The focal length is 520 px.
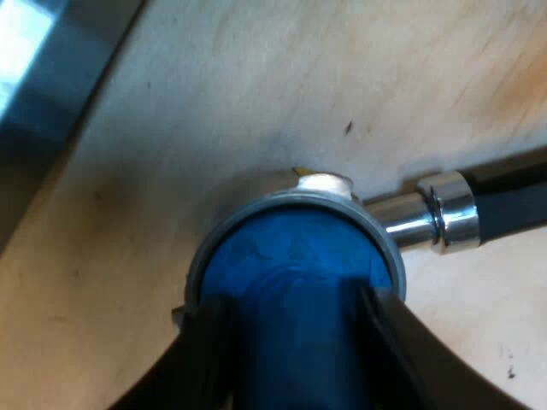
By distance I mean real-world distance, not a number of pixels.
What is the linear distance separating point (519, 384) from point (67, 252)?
0.16m

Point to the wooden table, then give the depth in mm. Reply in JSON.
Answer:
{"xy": [256, 94], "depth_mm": 177}

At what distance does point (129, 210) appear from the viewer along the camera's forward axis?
0.572ft

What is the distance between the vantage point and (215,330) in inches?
3.84

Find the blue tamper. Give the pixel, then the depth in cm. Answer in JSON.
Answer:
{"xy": [291, 248], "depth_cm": 12.0}

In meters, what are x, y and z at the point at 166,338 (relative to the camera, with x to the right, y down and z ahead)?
(-0.039, 0.041, 0.176)

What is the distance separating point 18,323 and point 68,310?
1.7 cm

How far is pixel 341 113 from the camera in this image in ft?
0.59

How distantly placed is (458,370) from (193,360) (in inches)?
1.68

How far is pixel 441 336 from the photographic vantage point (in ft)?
0.60

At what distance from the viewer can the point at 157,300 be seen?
176 mm

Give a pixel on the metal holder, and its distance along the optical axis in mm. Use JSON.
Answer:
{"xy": [380, 235], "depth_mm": 134}

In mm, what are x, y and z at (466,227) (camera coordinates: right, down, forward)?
(57, 3, 160)

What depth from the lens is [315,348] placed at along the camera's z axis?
3.45 inches

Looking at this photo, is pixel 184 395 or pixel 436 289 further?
pixel 436 289

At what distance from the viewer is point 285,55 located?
0.583ft

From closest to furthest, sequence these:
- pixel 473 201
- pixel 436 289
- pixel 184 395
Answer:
pixel 184 395 < pixel 473 201 < pixel 436 289

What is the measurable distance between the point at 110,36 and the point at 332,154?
0.08m

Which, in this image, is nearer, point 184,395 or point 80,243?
point 184,395

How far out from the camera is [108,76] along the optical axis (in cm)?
17.3
